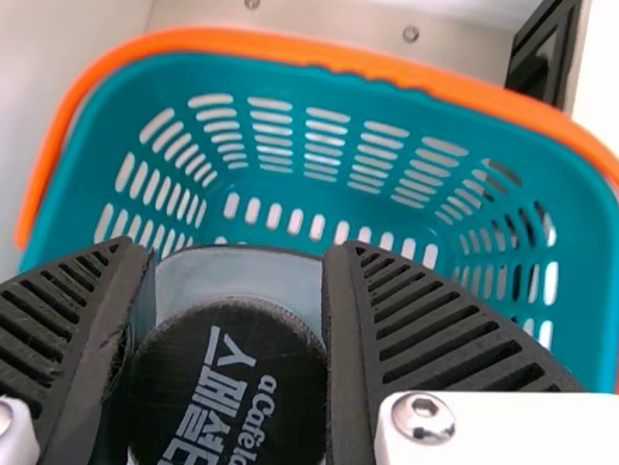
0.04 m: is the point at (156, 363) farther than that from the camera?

yep

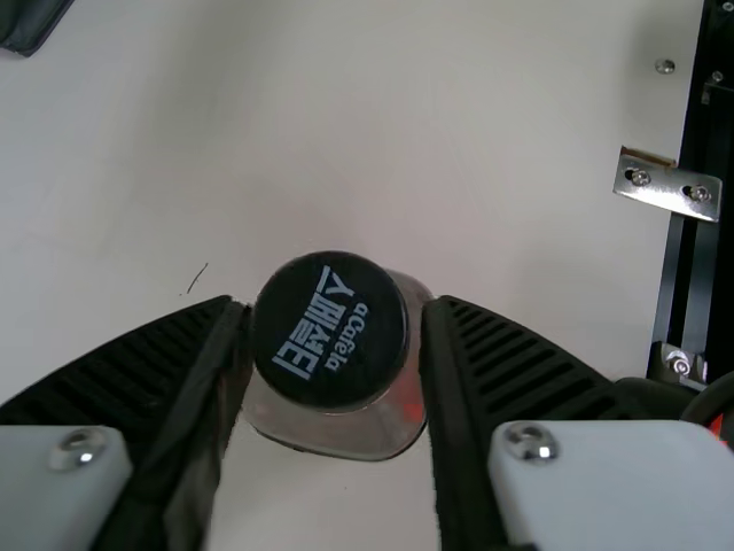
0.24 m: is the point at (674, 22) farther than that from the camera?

yep

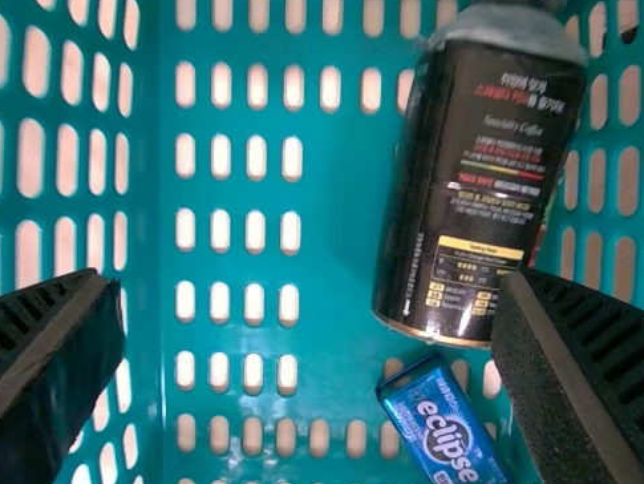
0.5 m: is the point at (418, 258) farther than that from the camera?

nope

